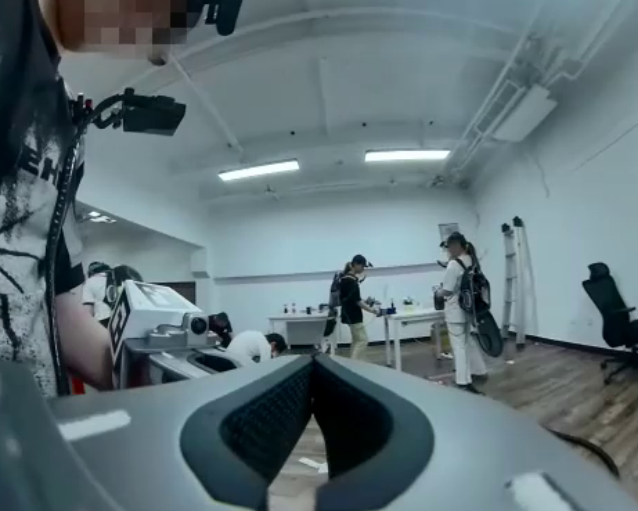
viewer distance to pixel 303,256: 4.09 m
camera depth of pixel 382,326: 3.77 m
farther from camera (pixel 443,194 vs pixel 424,312): Pixel 443,194
